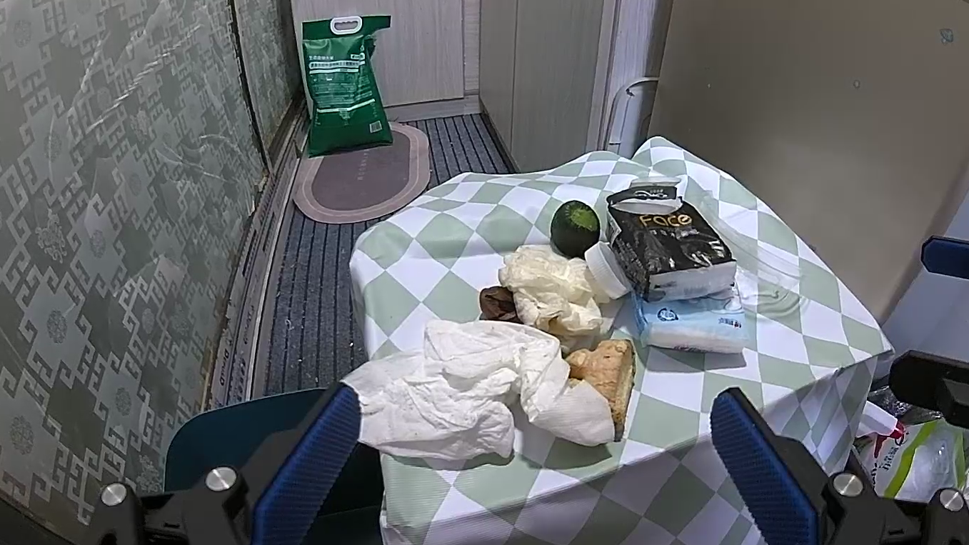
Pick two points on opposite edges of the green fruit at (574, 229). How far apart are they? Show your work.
True span ≈ 2.9 cm
Opposite edges: (550, 229), (600, 229)
Span in pixels = 600 - 550 = 50 px
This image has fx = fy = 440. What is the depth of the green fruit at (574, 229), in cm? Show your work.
Depth = focal length × true span / span in pixels = 440 × 2.9 / 50 = 25.5 cm
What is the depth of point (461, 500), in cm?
14.5
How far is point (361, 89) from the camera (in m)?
1.158
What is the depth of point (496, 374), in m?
0.173
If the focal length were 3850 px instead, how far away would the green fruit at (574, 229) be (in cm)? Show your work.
Depth = focal length × true span / span in pixels = 3850 × 2.9 / 50 = 223.3 cm
